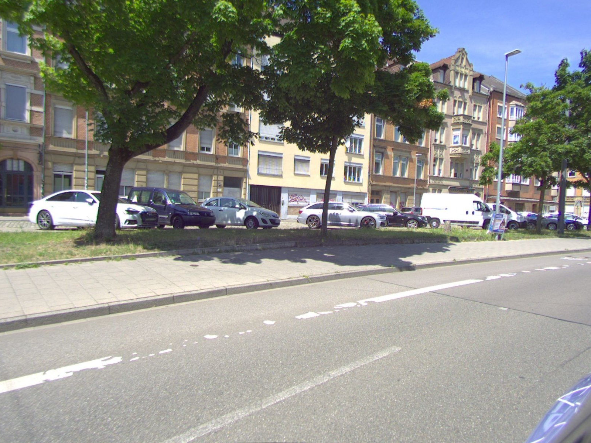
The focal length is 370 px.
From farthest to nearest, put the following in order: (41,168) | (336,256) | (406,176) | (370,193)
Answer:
(406,176)
(370,193)
(41,168)
(336,256)

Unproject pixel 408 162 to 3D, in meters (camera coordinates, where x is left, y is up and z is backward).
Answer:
(-12.29, 6.16, -40.62)

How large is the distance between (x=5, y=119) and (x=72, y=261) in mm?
18890

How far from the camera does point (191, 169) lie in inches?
1050

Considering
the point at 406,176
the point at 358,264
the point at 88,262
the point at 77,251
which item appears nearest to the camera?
the point at 88,262

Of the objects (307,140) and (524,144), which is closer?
(307,140)

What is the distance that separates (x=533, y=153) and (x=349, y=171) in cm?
2033

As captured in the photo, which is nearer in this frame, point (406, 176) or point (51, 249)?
point (51, 249)

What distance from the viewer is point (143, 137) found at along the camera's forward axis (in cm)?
881

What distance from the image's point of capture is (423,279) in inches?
335

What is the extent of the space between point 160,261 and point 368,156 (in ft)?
104

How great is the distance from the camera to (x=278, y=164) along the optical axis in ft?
102

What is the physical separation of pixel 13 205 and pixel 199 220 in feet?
53.1

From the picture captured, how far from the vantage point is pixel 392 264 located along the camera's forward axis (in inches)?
388

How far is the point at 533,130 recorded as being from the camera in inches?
820

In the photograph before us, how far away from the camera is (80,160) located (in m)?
22.5

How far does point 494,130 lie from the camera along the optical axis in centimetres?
4799

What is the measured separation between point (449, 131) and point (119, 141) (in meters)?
42.5

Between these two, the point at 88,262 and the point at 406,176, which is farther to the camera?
the point at 406,176

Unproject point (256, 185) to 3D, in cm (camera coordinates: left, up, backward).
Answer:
(328, 284, -3019)

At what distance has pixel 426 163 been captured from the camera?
139ft

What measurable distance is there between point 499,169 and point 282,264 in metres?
18.0

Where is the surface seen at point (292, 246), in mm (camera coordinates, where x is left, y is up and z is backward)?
(102, -742, -11514)
